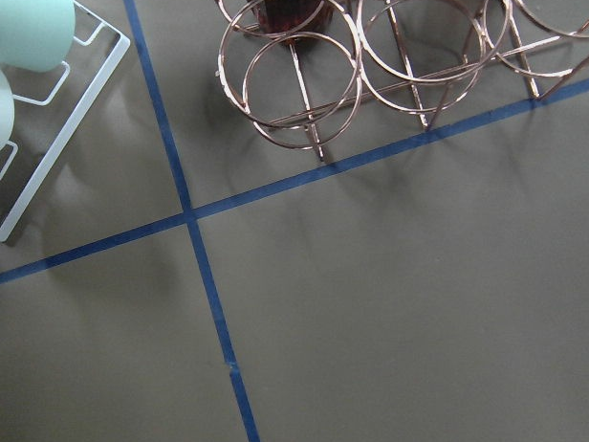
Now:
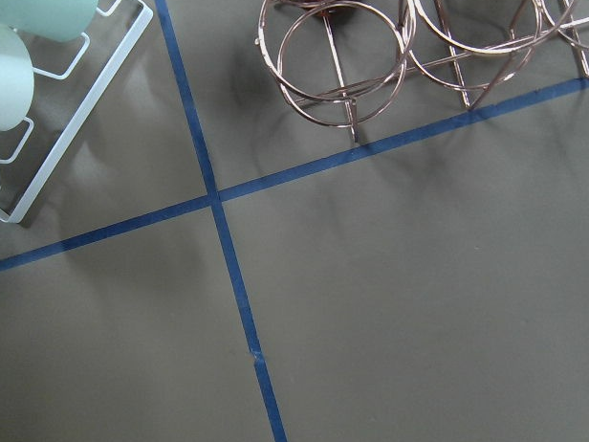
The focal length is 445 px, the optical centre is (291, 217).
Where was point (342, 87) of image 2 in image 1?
[307, 110]
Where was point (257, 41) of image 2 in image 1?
[217, 73]
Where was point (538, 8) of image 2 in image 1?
[482, 36]
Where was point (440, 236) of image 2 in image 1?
[402, 249]
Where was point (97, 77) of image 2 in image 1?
[77, 102]
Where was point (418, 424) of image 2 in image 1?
[385, 429]
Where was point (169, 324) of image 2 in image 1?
[148, 337]
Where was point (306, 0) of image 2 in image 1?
[270, 30]
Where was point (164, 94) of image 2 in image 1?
[142, 117]
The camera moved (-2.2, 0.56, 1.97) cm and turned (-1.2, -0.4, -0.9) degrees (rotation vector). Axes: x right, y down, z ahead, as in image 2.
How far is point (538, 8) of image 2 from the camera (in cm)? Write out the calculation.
Match in image 1: (482, 36)
Lens distortion: small
Without the rotation = (482, 36) rotated by (1.2, 0.4, 0.9) degrees = (490, 28)
Disparity in x = 490 - 538 = -48 px
Pixels from centre = 490 - 291 = 199 px
Depth = (focal length × move right - pixels from centre × move ahead) / disparity = (445 × (-2.2) - 199 × 1.97) / (-48) = (-979 - 392.03) / (-48) = -1371.03 / (-48) = 28.6 cm
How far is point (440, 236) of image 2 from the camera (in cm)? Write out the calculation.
Match in image 1: (402, 249)
Lens distortion: small
Without the rotation = (402, 249) rotated by (1.2, 0.4, 0.9) degrees = (405, 241)
Disparity in x = 405 - 440 = -35 px
Pixels from centre = 405 - 291 = 114 px
Depth = (focal length × move right - pixels from centre × move ahead) / disparity = (445 × (-2.2) - 114 × 1.97) / (-35) = (-979 - 224.58) / (-35) = -1203.58 / (-35) = 34.4 cm
